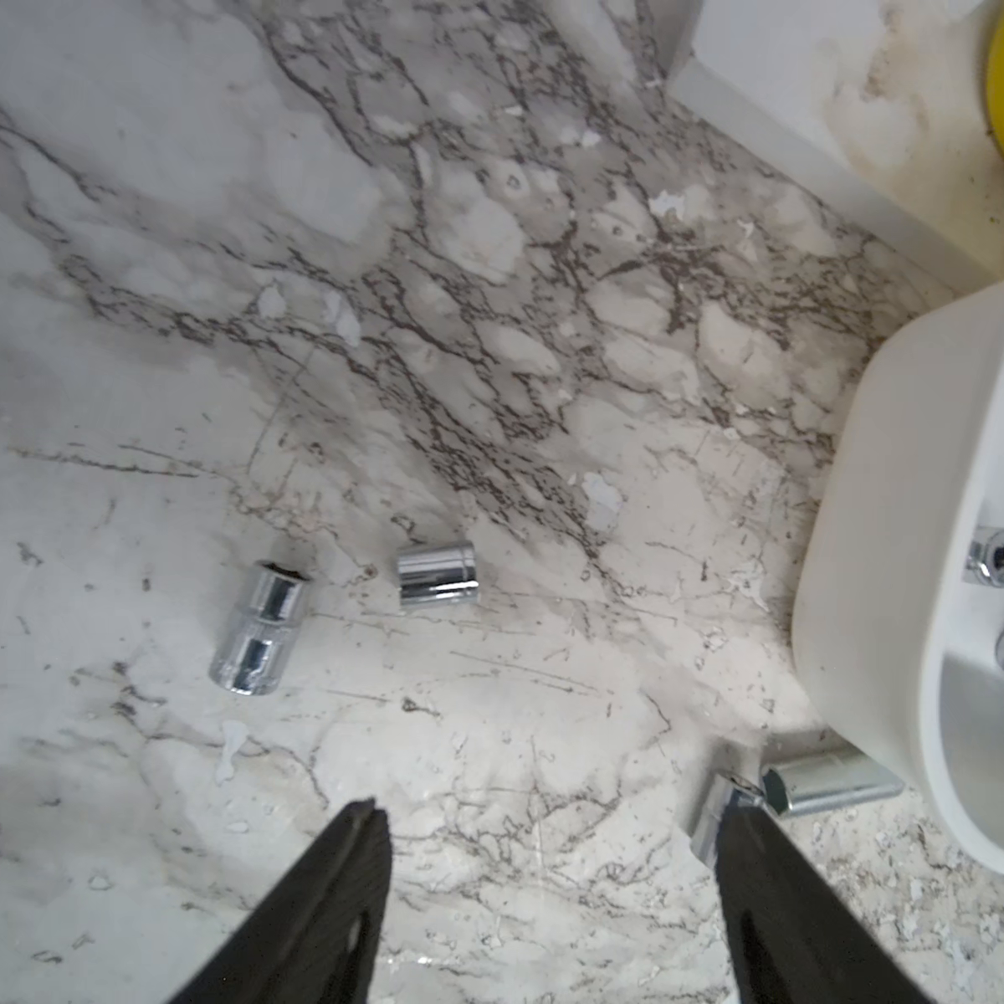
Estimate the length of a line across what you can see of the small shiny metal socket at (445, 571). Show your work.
Actual size: about 2.1 cm
Edge pixels: (397, 578), (476, 568)
Apparent size = sqrt((476 - 397)^2 + (578 - 568)^2) = 80 px
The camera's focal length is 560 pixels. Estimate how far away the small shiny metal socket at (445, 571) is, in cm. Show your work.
Distance = focal length * actual size / apparent size = 560 * 2.1 / 80 = 14.7 cm
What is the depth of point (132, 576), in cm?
14.5
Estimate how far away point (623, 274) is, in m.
0.175
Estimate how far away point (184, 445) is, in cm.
14.7
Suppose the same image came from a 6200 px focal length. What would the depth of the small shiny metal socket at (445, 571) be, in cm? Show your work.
Distance = focal length * actual size / apparent size = 6200 * 2.1 / 80 = 162.8 cm
